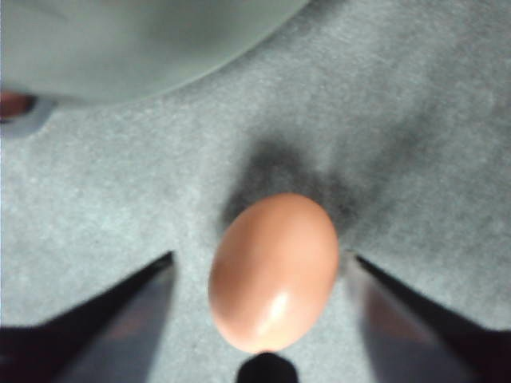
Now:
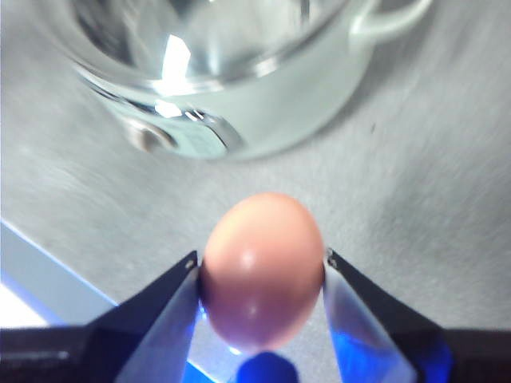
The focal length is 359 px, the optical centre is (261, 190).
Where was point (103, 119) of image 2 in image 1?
out of view
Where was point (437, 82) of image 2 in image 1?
out of view
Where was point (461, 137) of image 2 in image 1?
out of view
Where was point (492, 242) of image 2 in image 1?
out of view
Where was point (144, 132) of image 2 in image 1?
out of view
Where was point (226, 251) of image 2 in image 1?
moved
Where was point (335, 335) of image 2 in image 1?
moved
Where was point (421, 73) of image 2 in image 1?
out of view
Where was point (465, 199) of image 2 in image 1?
out of view
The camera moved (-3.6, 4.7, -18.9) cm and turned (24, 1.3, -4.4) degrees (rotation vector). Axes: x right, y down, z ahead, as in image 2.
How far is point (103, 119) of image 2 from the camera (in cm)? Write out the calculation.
In image 1: out of view, so can't triangulate
Estimated depth ≈ 37.9 cm
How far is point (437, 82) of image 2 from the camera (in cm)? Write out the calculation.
In image 1: out of view, so can't triangulate
Estimated depth ≈ 32.9 cm
